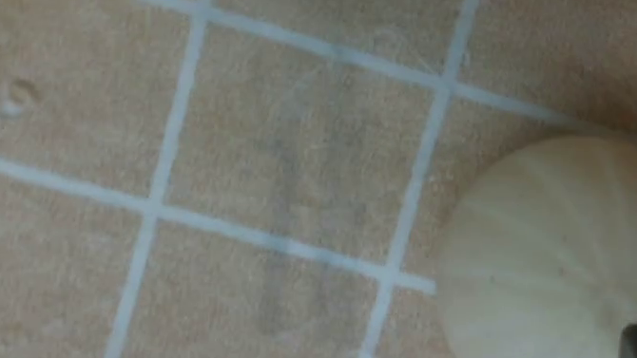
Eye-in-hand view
1. Check whether the distance from the camera to the spot at pixel x=91, y=223 exceeds 11 cm. (Y/N)
Y
2. Looking at this photo, what's the depth of the spot at pixel x=464, y=179? Measure in cm.
16.7 cm
3. How much distance lies between the spot at pixel x=170, y=293 and the spot at pixel x=464, y=179, point to point? Measure in cm.
6.3 cm
4. camera distance: the spot at pixel x=455, y=316 less than the spot at pixel x=171, y=47? (Y/N)
Y
